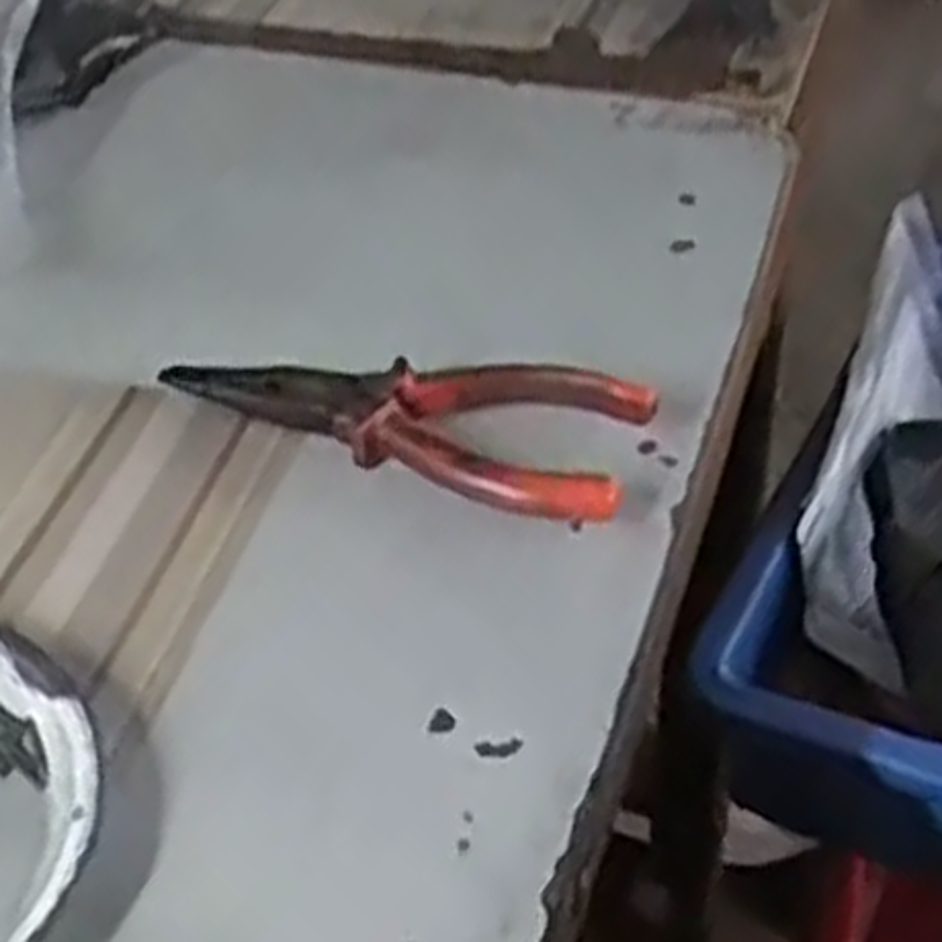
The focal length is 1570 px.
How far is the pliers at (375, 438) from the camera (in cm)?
46.0
